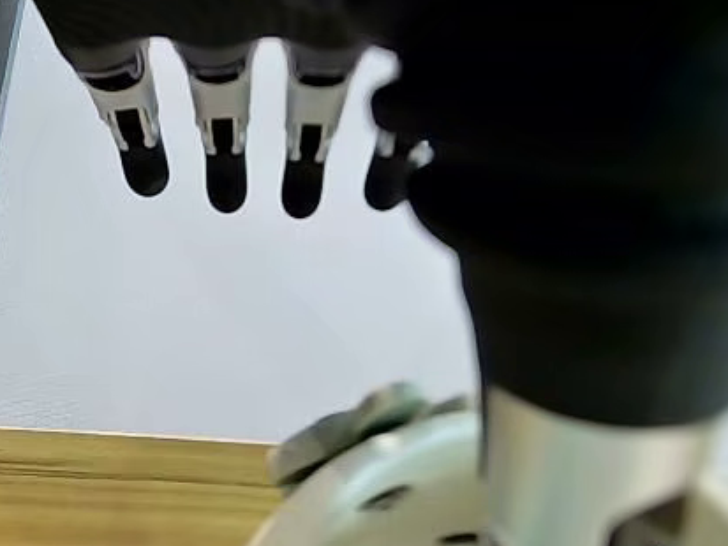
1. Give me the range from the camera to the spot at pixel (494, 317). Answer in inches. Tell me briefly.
The spot at pixel (494, 317) sits 2.6in from the camera.
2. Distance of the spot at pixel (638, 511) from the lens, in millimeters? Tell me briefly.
The camera sees the spot at pixel (638, 511) at a depth of 89mm.
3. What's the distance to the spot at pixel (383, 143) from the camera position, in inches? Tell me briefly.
Along the camera's viewing axis, the spot at pixel (383, 143) is 5.1in out.
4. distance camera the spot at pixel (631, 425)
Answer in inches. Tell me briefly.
The camera is separated from the spot at pixel (631, 425) by 2.7in.
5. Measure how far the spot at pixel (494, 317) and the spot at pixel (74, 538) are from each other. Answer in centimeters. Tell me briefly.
The spot at pixel (494, 317) and the spot at pixel (74, 538) are 11.6cm apart.
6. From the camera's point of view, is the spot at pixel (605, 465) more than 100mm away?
No.
